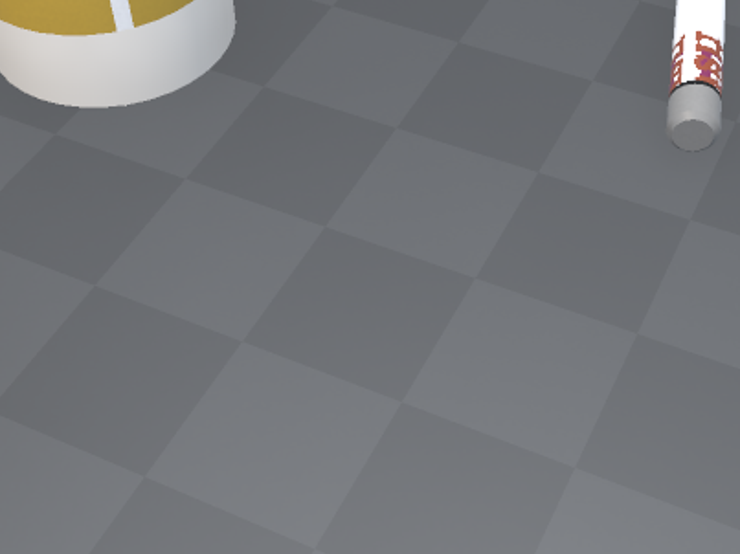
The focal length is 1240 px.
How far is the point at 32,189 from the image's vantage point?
0.664 feet

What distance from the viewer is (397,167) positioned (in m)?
0.20

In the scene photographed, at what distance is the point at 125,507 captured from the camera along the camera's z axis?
162 millimetres

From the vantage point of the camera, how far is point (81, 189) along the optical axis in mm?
202

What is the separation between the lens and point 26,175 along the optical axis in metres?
0.20

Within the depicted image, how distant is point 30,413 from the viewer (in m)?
0.17

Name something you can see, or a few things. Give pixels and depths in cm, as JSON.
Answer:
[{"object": "pen", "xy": [700, 26], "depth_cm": 21.2}]

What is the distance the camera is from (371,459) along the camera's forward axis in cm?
16.5

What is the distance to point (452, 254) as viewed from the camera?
0.624ft
